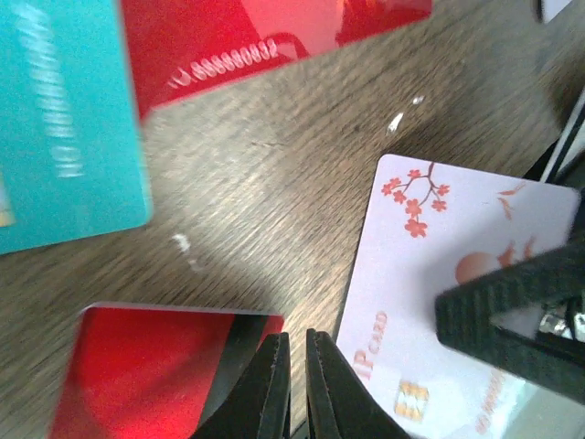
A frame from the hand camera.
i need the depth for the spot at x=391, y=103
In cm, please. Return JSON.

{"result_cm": 10.4}

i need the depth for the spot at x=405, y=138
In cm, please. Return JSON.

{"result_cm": 11.1}

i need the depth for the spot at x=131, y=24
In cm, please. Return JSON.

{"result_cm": 6.4}

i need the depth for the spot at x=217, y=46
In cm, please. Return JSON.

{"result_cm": 7.3}

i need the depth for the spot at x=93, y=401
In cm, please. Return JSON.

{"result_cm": 8.2}

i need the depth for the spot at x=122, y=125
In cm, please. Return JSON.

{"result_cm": 6.7}

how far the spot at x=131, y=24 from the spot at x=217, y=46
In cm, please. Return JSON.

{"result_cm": 1.6}

